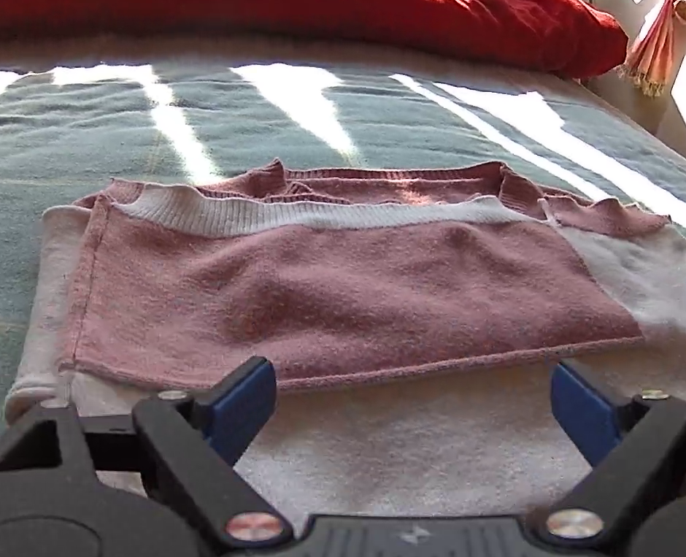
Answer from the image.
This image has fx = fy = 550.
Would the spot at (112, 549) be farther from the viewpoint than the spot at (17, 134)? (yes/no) no
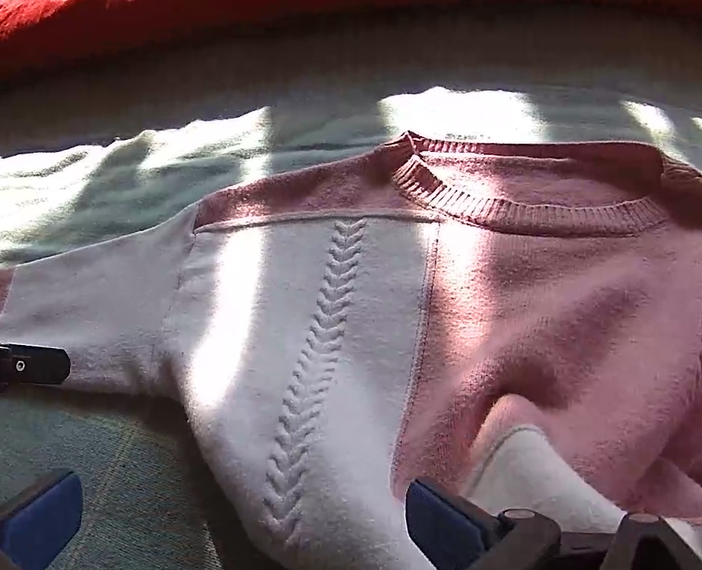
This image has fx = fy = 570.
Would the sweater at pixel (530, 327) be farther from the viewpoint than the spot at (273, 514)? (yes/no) yes
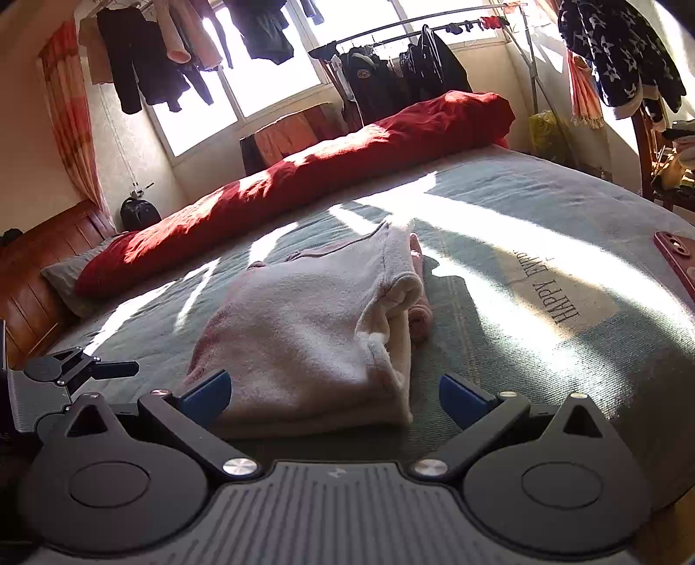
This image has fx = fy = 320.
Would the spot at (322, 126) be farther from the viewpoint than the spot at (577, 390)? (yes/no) yes
